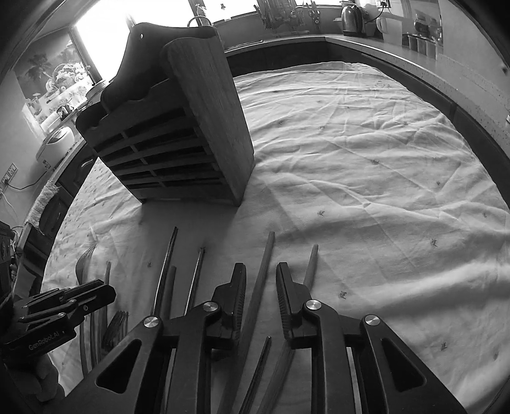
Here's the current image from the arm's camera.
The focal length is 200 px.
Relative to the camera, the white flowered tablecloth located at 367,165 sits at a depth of 15cm.
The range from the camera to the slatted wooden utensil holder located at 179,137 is 11cm.
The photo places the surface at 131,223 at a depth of 19cm.
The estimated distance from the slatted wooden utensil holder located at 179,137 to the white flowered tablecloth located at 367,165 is 15cm.
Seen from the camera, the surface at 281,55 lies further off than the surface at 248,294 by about 76cm.
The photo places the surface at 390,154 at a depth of 15cm.
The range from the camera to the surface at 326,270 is 11cm.
